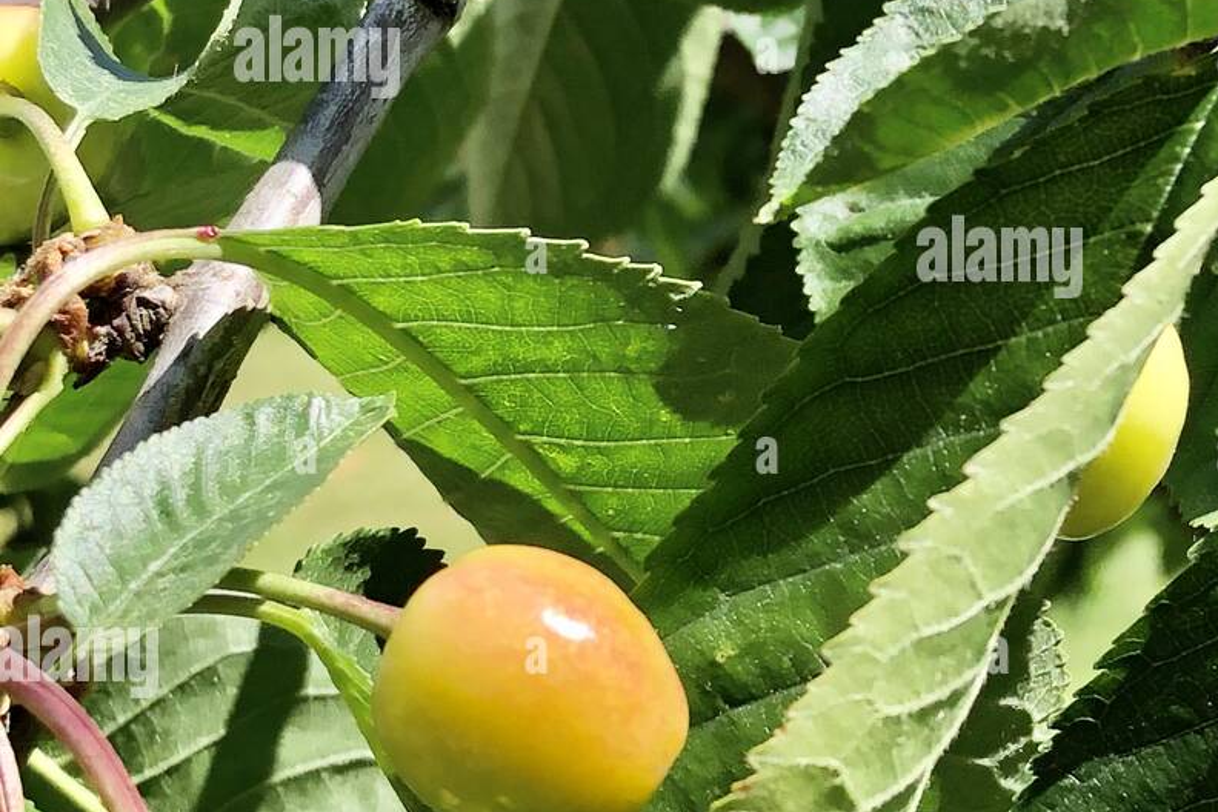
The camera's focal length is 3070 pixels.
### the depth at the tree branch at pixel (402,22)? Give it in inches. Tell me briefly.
Around 8.9 in.

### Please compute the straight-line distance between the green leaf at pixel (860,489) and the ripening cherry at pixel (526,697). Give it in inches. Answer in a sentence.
That's roughly 1.0 in.

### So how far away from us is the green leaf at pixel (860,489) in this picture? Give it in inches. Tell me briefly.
Approximately 7.9 in.

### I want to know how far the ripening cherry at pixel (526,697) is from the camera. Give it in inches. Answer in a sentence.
The depth is 7.4 in.

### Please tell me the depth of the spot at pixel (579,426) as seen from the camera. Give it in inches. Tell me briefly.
Maybe 8.9 in.

